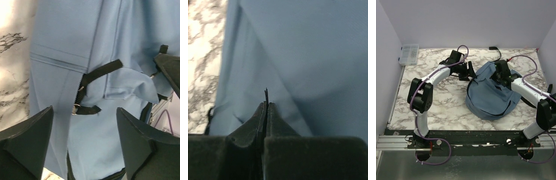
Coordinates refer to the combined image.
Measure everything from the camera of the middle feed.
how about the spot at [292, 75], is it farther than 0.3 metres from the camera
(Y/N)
N
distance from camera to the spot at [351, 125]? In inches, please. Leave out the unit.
6.4
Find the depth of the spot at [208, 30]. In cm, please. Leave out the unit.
34.0
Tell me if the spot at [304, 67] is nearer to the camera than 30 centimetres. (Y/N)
Y
